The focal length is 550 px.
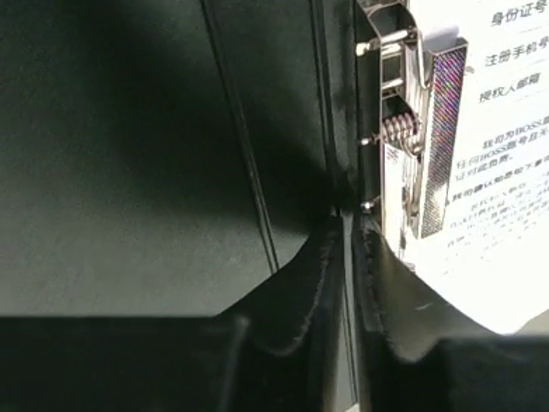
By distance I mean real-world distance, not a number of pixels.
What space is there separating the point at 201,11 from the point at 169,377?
0.227 ft

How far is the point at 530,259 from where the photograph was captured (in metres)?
0.232

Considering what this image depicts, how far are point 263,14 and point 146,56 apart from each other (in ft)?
0.070

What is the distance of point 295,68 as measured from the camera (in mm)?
107

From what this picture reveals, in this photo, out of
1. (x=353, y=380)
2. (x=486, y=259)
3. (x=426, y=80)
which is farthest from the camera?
(x=353, y=380)

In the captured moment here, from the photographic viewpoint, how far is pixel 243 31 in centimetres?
9.6

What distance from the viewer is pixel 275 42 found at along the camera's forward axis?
0.330 ft

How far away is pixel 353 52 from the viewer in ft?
0.362

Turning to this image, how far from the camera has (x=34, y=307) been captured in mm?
121

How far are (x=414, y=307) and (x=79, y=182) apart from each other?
0.064 metres

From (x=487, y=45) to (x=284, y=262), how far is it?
2.89 inches

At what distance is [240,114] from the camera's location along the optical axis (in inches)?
4.31

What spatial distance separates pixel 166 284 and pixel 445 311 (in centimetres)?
7.4

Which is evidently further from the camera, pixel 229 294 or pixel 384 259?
pixel 229 294

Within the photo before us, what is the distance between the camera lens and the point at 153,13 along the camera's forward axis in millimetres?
87

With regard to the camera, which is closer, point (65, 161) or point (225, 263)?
point (65, 161)

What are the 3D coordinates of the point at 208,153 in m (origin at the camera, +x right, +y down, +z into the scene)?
(-0.013, -0.011, 0.113)

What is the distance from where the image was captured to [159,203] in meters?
0.117

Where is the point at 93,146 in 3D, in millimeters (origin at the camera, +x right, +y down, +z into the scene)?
(-32, -11, 100)

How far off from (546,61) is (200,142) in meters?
0.097

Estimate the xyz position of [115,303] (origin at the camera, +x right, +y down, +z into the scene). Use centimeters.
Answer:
(-3.5, 2.2, 13.2)

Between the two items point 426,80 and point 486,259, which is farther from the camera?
point 486,259

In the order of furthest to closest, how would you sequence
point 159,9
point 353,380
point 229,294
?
point 353,380, point 229,294, point 159,9
